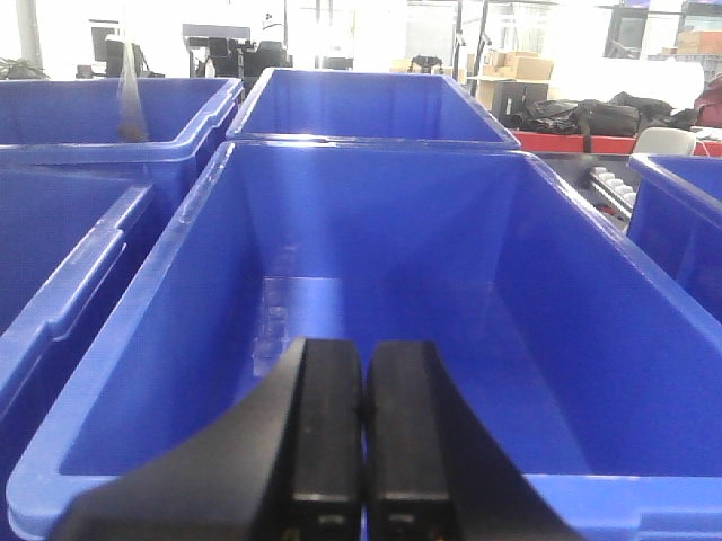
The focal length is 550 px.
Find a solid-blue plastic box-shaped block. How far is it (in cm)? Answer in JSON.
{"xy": [291, 104], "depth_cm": 102.8}
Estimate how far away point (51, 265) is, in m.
0.52
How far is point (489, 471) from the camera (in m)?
0.08
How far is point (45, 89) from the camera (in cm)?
78.0
